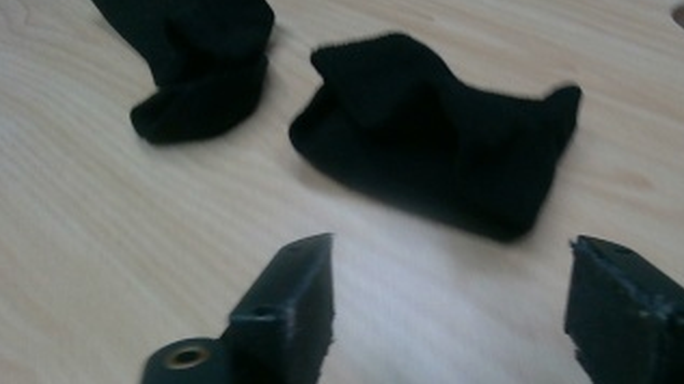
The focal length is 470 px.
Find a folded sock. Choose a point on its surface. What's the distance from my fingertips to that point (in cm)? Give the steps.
Where the fingertips would meet: at (442, 277), depth ≈ 11.2 cm
Folded sock: at (439, 143), depth ≈ 19.4 cm
Forward = object depth - fingertip depth = 19.4 - 11.2 = 8.2 cm
Right of the fingertips ≈ 0.5 cm
Down from the fingertips ≈ -5.0 cm
Straight-line distance = √(forward² + right² + down²) = √(8.2² + 0.5² + (-5.0)²) = 9.6 cm
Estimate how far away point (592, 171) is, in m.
0.211
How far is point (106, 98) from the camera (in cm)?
25.6
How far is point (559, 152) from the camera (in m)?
0.210
